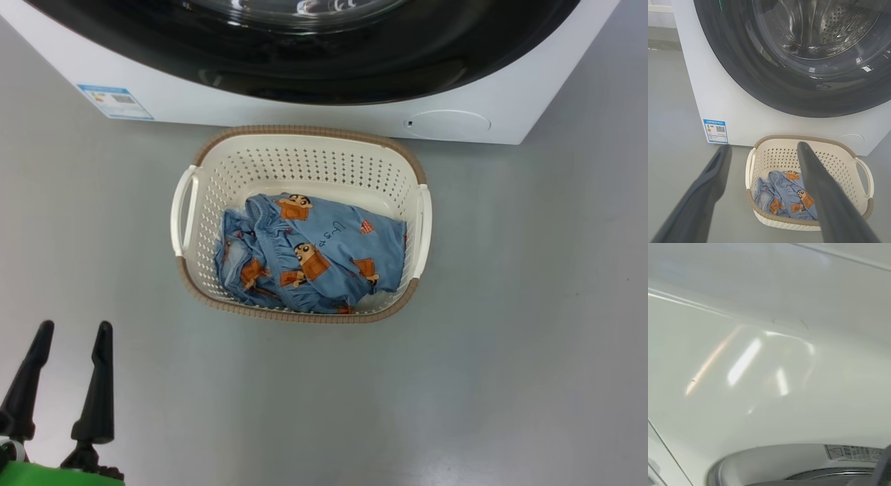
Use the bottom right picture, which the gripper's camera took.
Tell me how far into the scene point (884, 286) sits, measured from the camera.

17 centimetres.

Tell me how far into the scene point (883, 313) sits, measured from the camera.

16 centimetres.

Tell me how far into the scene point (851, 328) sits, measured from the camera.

16 centimetres.

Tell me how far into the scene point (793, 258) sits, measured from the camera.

18 centimetres.

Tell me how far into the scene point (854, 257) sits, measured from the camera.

18 centimetres.

